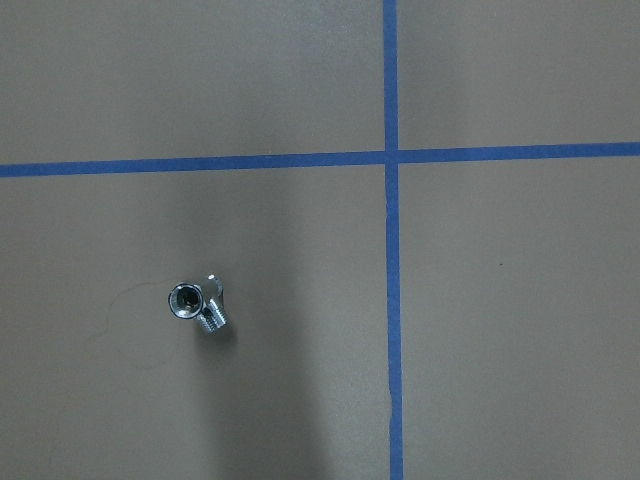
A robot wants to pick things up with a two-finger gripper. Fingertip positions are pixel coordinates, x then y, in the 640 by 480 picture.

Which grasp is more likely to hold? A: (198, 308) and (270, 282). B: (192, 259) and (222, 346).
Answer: B

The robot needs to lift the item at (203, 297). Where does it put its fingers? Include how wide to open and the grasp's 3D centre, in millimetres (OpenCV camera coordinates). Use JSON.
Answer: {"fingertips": [[157, 313], [250, 294]], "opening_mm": 71, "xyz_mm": [-85, 48, 336]}

